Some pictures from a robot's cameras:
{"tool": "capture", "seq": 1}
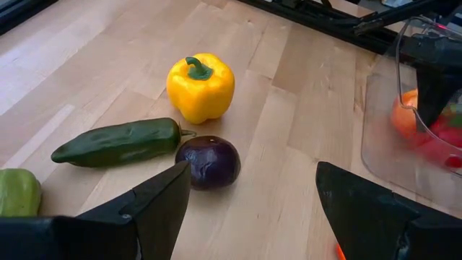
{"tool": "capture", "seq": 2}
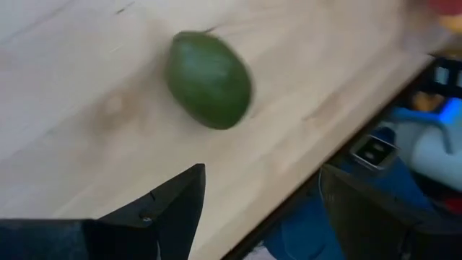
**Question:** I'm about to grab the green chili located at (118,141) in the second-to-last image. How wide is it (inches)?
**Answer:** ~1.7 inches.

